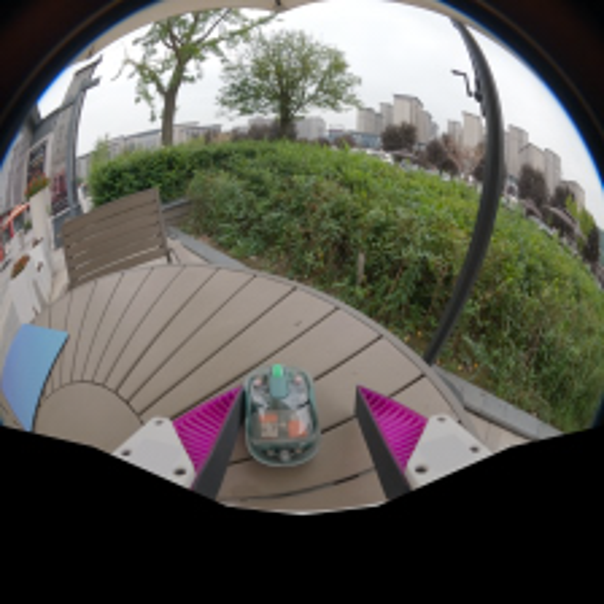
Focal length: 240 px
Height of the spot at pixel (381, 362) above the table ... 0 cm
